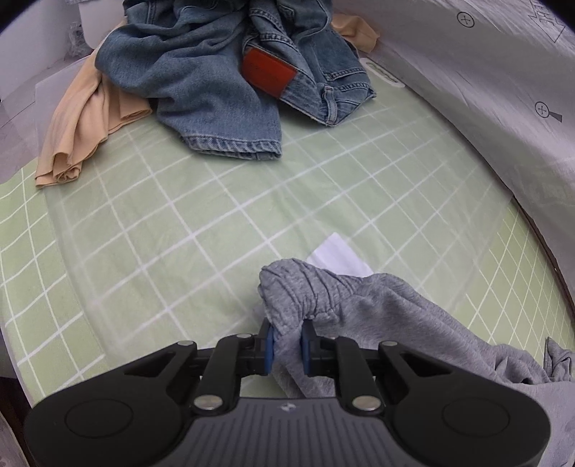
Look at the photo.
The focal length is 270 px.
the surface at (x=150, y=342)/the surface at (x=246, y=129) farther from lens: surface at (x=246, y=129)
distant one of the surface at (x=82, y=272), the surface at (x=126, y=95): surface at (x=126, y=95)
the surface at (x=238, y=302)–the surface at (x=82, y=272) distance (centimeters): 13.5
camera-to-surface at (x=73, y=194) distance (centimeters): 19.2
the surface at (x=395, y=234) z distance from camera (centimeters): 25.0
